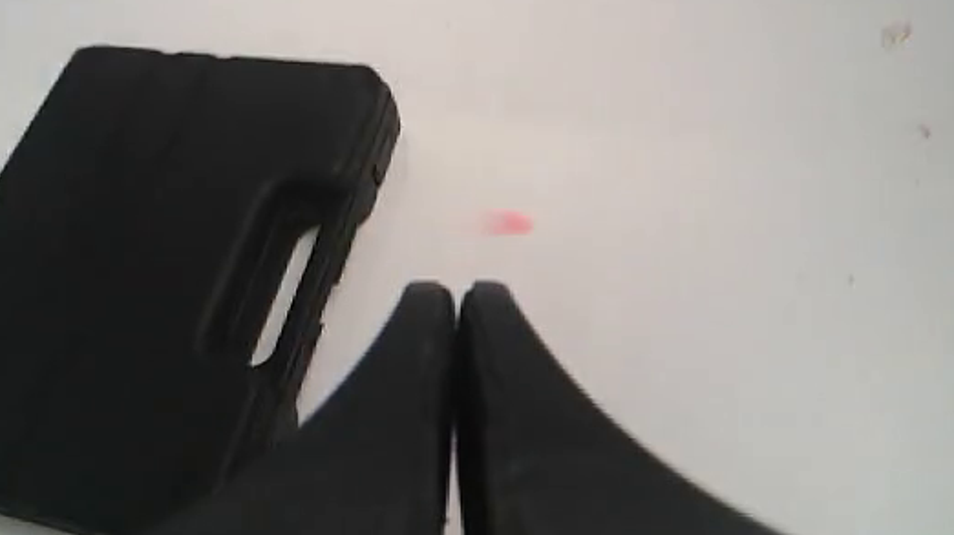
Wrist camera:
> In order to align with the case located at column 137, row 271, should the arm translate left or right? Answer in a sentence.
For alignment with the case located at column 137, row 271, the direction of travel is left.
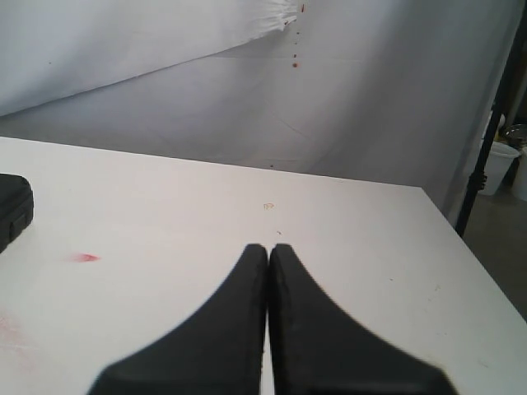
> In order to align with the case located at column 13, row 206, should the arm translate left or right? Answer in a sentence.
For alignment with the case located at column 13, row 206, the direction of travel is left.
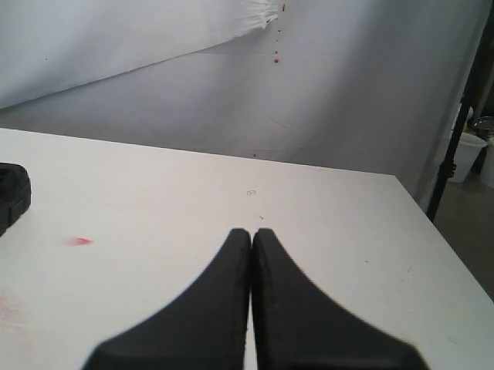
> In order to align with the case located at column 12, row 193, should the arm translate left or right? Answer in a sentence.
For alignment with the case located at column 12, row 193, the direction of travel is left.
